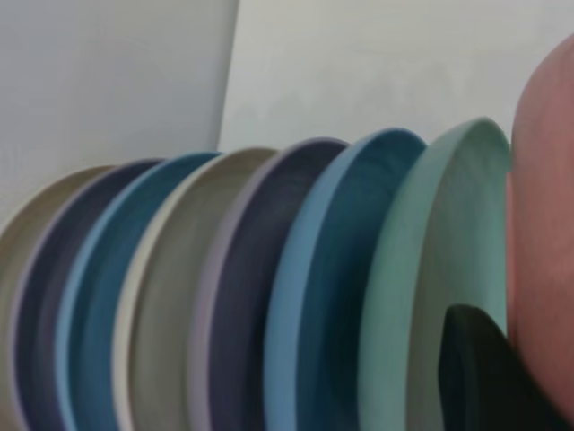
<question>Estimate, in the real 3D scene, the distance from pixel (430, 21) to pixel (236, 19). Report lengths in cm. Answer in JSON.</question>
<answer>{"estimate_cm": 17.8}</answer>
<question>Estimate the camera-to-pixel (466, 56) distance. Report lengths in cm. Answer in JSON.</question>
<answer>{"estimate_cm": 38.8}</answer>
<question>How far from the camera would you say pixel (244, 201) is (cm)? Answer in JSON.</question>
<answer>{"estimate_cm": 22.0}</answer>
